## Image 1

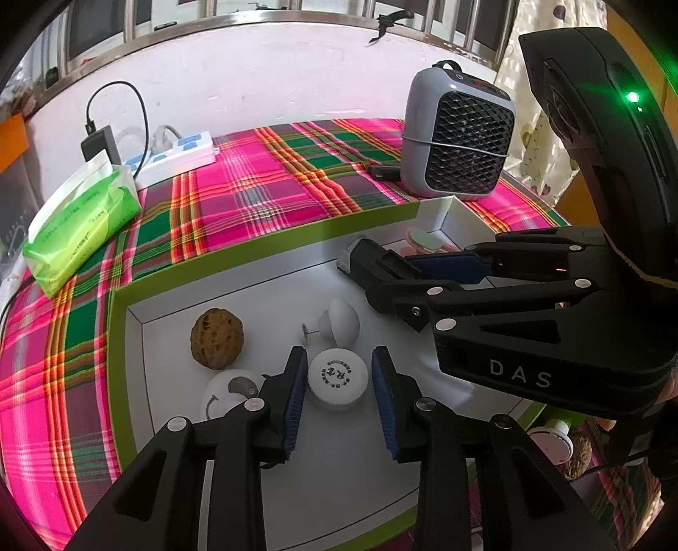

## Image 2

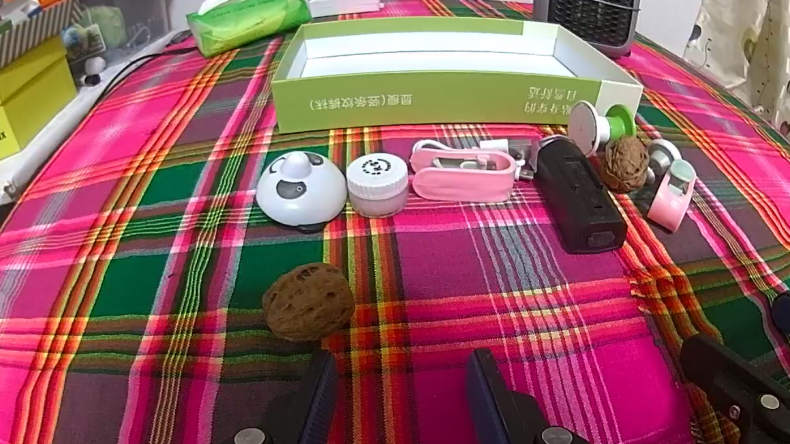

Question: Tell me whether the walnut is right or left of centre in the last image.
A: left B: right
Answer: B

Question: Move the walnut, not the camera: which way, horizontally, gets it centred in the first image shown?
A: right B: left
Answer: A

